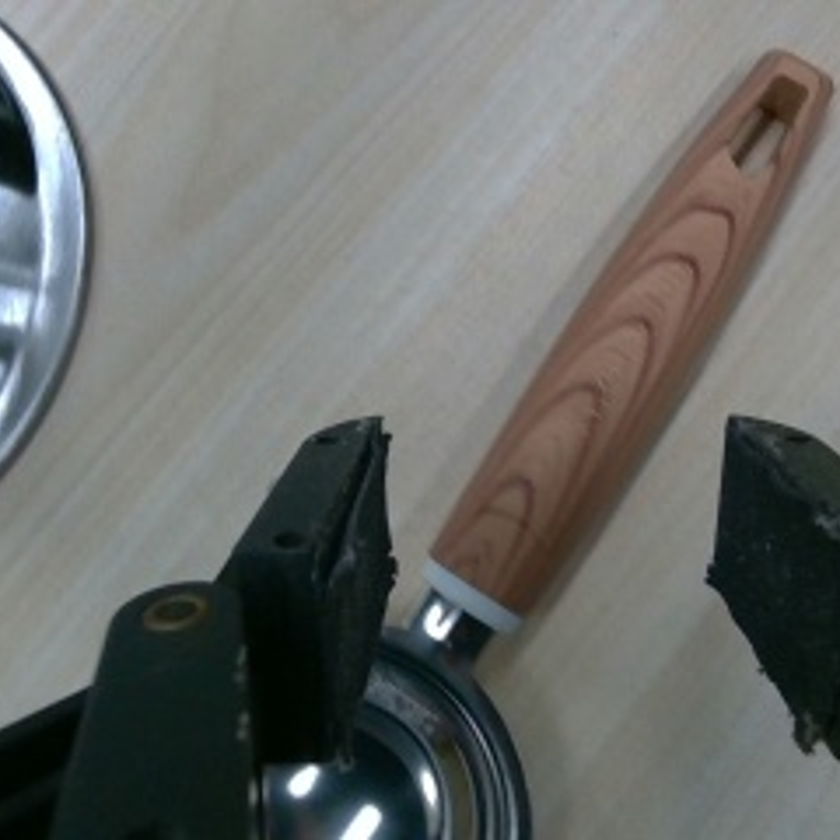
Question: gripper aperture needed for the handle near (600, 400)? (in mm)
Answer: Probably around 24 mm.

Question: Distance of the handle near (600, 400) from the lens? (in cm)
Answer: That's 14 cm.

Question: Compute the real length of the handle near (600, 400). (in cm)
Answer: close to 12 cm

